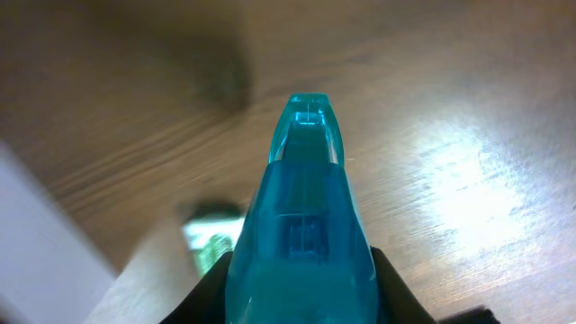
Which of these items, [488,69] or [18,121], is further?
[18,121]

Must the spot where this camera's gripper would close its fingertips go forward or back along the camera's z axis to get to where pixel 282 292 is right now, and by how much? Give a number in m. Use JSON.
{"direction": "back", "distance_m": 0.018}

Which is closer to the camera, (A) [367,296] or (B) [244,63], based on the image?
(A) [367,296]

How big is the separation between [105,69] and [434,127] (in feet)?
0.958

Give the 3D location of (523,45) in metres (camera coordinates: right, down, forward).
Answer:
(0.193, -0.094, 0.234)

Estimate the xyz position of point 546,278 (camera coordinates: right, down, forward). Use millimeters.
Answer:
(285, 128, 316)

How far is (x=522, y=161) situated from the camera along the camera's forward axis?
269 mm

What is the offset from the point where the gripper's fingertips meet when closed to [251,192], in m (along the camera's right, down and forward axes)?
(-0.033, -0.004, 0.192)

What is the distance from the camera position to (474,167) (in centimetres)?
27.2

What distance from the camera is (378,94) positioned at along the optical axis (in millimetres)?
251

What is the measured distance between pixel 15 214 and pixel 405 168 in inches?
14.24

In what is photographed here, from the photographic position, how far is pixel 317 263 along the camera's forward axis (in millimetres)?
80

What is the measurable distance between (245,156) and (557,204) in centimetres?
30.8

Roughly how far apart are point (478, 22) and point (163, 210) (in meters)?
0.327

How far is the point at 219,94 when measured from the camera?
0.835 feet

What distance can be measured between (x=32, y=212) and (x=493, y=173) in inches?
17.35

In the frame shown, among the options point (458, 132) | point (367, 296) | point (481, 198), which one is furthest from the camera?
point (481, 198)

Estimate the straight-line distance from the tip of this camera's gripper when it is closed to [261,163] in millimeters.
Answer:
186

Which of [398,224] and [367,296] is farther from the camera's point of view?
[398,224]

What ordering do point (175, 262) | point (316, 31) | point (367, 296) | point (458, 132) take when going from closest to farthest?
point (367, 296) → point (316, 31) → point (458, 132) → point (175, 262)

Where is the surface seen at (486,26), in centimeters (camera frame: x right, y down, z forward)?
(16.0, -10.7, 23.0)

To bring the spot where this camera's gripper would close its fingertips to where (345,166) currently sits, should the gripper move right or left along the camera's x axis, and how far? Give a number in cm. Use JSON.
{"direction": "right", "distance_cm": 5.6}

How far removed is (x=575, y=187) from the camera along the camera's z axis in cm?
27.7

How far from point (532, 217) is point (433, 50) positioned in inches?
7.88

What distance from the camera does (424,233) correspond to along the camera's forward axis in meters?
0.299

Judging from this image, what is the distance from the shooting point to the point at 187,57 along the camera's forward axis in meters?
0.245

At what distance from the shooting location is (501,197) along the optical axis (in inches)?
11.12
